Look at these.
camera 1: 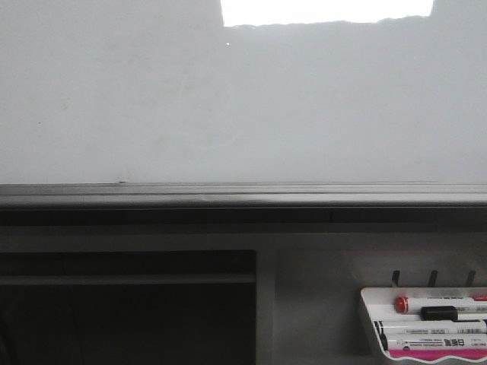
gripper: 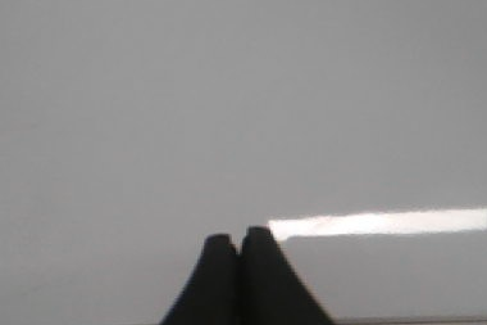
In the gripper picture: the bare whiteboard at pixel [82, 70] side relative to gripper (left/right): left
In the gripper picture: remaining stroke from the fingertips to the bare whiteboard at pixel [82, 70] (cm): 17.9
